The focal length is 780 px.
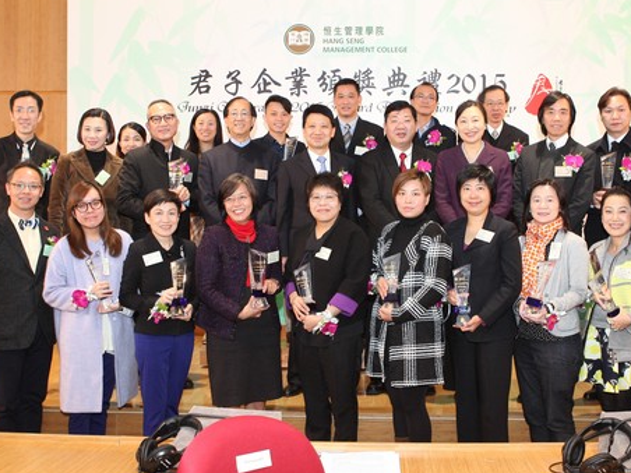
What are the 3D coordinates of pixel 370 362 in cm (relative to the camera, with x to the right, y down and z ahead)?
(26, 59, 367)

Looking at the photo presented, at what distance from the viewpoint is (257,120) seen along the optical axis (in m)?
6.62

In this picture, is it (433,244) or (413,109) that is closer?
(433,244)

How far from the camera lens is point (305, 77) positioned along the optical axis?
657cm

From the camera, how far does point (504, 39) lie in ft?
21.0

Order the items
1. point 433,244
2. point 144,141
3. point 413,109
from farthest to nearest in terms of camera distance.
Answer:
1. point 144,141
2. point 413,109
3. point 433,244

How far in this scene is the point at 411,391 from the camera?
11.6ft

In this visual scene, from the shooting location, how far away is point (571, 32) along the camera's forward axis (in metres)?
6.35

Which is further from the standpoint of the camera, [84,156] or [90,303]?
[84,156]

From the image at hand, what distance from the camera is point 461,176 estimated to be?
3.61 meters

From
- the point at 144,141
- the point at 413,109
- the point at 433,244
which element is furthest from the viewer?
the point at 144,141

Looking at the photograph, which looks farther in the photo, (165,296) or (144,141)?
(144,141)

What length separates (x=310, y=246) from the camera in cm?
368

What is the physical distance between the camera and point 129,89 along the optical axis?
21.9 feet

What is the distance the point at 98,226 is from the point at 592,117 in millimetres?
4331

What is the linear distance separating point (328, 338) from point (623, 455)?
1673 mm

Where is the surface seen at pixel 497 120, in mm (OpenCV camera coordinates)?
(1156, -735, 4901)

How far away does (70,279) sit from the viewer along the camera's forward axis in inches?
141

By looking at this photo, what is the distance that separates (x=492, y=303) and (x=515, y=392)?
4.53 feet

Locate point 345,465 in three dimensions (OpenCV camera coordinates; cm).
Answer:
(9, 64, 221)

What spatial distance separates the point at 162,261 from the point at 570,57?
4.22 m

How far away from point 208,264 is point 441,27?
145 inches

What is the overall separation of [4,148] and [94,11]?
2.18 metres
